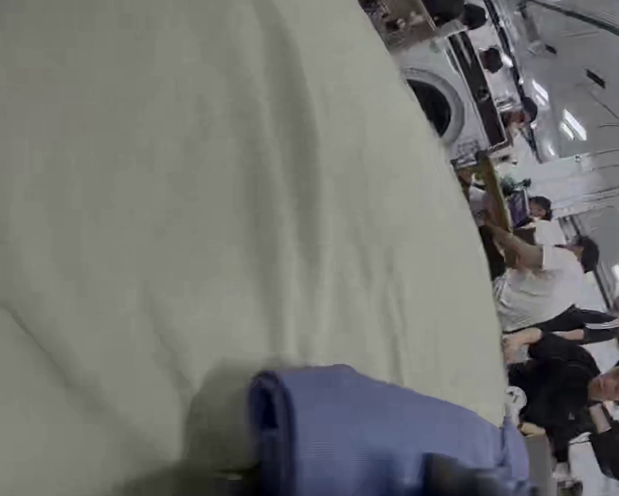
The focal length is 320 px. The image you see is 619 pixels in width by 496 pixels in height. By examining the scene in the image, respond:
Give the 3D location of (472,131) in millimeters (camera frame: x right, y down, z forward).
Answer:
(718, -572, 1293)

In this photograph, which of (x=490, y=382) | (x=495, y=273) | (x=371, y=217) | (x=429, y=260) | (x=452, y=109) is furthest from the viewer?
(x=495, y=273)

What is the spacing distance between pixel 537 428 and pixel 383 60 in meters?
1.46

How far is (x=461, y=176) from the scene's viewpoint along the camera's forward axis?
1.50m

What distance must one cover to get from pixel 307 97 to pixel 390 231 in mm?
153

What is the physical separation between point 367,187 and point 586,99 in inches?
373.44

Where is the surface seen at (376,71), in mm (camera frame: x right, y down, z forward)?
(112, -339, 546)

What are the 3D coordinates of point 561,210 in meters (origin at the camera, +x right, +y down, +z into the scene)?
(5.334, -1.114, 5.459)

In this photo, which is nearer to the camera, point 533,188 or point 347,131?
point 347,131

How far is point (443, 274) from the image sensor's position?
0.47 m

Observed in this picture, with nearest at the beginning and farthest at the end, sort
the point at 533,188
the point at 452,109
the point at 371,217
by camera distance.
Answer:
the point at 371,217
the point at 452,109
the point at 533,188

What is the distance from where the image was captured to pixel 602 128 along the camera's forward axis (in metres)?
5.00

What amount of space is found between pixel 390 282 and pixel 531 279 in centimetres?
151.6

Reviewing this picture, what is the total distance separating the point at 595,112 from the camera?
527.0 cm

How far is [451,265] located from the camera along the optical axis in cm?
54.5

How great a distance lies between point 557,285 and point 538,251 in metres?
0.21

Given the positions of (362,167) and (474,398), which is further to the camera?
(474,398)

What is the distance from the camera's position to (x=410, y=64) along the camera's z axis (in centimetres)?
115.1

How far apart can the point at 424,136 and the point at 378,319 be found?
69.1cm

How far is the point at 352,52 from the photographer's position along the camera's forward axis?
43.9 centimetres

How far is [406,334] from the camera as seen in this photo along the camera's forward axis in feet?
0.90

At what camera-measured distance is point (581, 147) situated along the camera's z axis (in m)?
5.43

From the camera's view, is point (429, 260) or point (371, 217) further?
point (429, 260)
